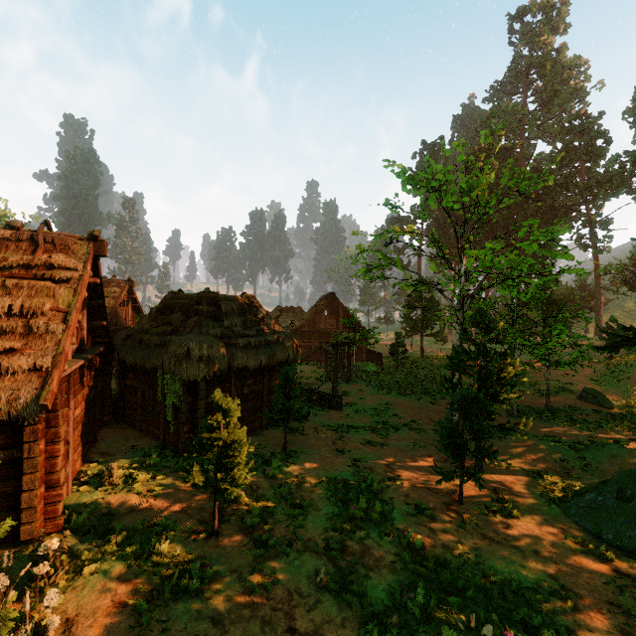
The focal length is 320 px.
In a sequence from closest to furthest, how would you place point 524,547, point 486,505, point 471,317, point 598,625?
point 598,625 < point 524,547 < point 486,505 < point 471,317

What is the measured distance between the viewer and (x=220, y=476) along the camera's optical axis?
7.77 m

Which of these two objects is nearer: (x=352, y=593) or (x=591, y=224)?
(x=352, y=593)

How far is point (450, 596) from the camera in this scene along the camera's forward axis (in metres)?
6.63

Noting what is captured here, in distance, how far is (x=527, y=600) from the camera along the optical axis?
659cm

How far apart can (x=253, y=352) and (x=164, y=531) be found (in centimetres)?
734

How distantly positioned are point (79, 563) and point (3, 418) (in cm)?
361

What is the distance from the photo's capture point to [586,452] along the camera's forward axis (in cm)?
1266

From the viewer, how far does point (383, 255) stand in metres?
18.5

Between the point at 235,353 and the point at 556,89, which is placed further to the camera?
the point at 556,89

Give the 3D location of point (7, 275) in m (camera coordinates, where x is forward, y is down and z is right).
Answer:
(8.98, -1.19, -8.77)

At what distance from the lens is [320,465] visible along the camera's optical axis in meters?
12.2

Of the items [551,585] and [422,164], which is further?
[422,164]

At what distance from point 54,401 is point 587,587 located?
12857mm

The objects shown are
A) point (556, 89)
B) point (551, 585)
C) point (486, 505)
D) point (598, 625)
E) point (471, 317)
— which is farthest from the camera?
point (556, 89)

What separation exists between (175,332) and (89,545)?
778cm

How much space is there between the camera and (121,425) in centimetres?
1532

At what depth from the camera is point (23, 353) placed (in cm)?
765

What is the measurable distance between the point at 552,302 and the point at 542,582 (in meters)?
29.3

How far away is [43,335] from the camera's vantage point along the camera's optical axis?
26.8 ft

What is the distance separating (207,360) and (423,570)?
934 centimetres

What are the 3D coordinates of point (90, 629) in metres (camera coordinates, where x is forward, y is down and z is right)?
(5.74, 5.62, -4.10)

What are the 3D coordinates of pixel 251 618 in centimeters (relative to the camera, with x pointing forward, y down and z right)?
(608, 575, -126)
